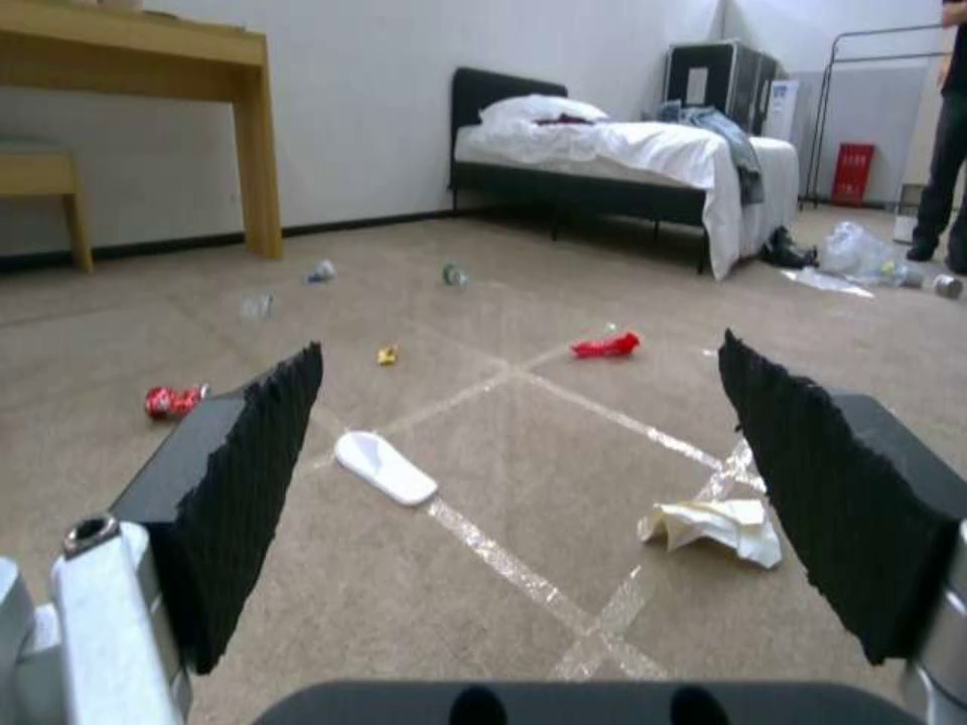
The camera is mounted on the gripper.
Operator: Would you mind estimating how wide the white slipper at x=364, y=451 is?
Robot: ~8.4 cm.
